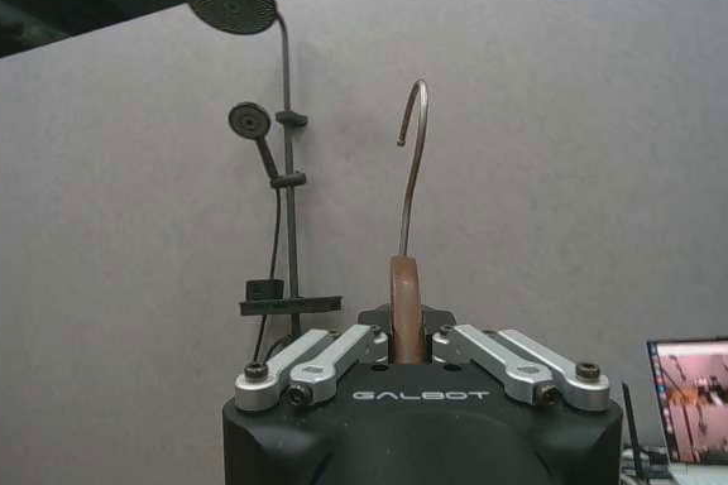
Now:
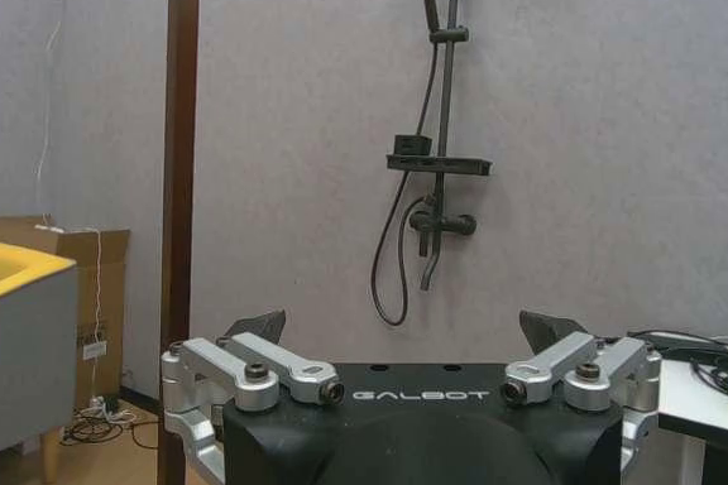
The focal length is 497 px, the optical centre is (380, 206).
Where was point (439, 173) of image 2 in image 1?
[294, 314]
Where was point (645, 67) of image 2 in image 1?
[460, 194]
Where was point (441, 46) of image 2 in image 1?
[282, 190]
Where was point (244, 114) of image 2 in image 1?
[99, 270]
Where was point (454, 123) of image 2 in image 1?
[304, 260]
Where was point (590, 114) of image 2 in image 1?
[423, 240]
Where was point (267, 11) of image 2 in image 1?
[118, 167]
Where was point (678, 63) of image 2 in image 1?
[486, 189]
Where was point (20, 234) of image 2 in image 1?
out of view
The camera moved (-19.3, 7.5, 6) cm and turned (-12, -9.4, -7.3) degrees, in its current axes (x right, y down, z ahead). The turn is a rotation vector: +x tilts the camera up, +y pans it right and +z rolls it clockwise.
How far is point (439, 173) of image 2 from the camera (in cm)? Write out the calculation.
Same point in image 1: (294, 314)
Lens distortion: small
With the camera's turn undone = (294, 314) rotated by (12, 9.4, 7.3) degrees = (371, 201)
Shift in x = 371 − 439 = -68 px
Pixels from centre = 371 − 380 = -9 px
Depth = (focal length × move right − pixels from centre × move ahead) / shift = (497 × (-19.3) − (-9) × 6) / (-68) = (-9592.1 − (-54)) / (-68) = -9538.1 / (-68) = 140.3 cm
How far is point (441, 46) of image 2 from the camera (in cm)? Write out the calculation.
Same point in image 1: (282, 190)
Lens distortion: small
With the camera's turn undone = (282, 190) rotated by (12, 9.4, 7.3) degrees = (373, 77)
Shift in x = 373 − 441 = -68 px
Pixels from centre = 373 − 380 = -7 px
Depth = (focal length × move right − pixels from centre × move ahead) / shift = (497 × (-19.3) − (-7) × 6) / (-68) = (-9592.1 − (-42)) / (-68) = -9550.1 / (-68) = 140.4 cm
